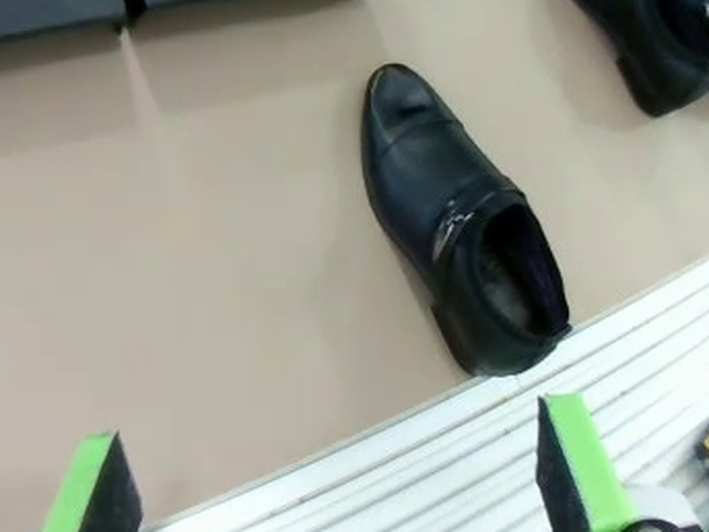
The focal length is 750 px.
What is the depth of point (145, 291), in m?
0.52
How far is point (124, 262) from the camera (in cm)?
52.5
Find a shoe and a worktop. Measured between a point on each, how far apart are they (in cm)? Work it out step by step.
Shoe: at (454, 221), depth ≈ 53.3 cm
Worktop: at (73, 273), depth ≈ 51.1 cm
Gap across the image ≈ 27.5 cm
Depth gap = 53.3 - 51.1 = 2.2 cm
Distance = √(gap across the image² + depth gap²) = √(27.5² + 2.2²) = 27.6 cm
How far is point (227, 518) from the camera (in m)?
0.62
